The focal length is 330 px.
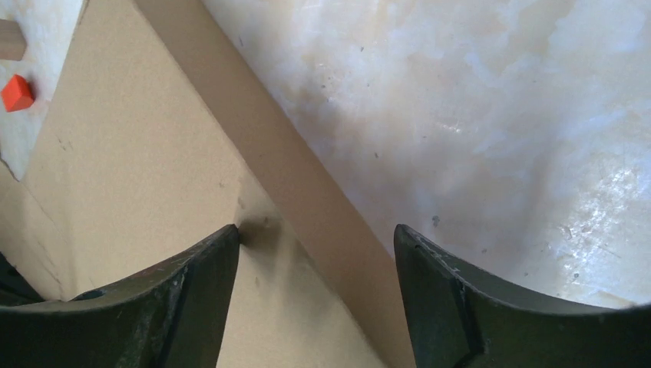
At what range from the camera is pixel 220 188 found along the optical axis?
15.1 centimetres

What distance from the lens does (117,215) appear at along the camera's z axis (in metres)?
0.20

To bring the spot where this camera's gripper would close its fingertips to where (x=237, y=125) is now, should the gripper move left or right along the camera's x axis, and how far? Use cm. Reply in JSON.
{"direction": "left", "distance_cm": 3.7}

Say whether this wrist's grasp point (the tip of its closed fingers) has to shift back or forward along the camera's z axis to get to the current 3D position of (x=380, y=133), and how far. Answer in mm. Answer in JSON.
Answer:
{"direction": "forward", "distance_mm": 22}

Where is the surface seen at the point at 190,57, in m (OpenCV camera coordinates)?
(-0.066, -0.063, 0.161)

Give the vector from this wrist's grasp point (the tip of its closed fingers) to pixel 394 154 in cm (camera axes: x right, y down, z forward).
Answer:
(3.9, -3.7, 2.0)

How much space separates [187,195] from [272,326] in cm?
7.5

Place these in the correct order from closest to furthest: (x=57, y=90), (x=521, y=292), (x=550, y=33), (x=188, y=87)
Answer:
(x=521, y=292) → (x=550, y=33) → (x=188, y=87) → (x=57, y=90)

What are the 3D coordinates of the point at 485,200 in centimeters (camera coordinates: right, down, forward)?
(7.3, 0.7, 15.1)

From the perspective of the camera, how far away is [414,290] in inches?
4.65

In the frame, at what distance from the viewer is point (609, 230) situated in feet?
0.42

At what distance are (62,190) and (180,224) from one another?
122 millimetres

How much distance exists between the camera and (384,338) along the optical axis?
13.1 cm

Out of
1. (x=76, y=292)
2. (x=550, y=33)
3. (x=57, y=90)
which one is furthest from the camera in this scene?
(x=76, y=292)

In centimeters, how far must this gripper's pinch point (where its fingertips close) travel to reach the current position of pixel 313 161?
5.1

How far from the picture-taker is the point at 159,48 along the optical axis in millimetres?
154

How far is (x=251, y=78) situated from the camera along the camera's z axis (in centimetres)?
19.7

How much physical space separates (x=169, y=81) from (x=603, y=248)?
20.1 cm

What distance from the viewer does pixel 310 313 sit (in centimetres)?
13.7

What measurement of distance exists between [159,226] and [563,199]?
195 millimetres

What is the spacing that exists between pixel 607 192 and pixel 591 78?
0.146ft

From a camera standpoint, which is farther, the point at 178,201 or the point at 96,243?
the point at 96,243

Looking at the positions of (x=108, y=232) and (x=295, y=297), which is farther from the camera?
(x=108, y=232)

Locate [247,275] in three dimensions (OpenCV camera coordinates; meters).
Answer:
(-0.036, 0.041, 0.152)

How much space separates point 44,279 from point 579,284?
0.37 metres

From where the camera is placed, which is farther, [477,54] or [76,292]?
[76,292]

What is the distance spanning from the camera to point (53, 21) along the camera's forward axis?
1.045 ft
